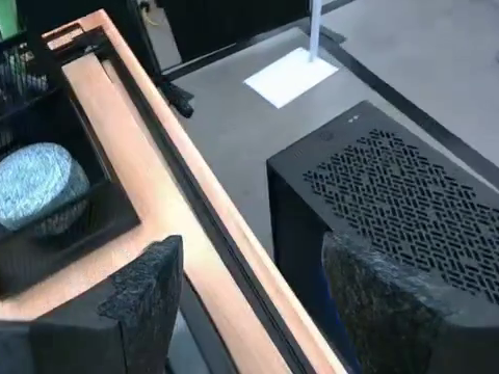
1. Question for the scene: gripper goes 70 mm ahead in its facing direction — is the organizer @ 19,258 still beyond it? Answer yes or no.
yes
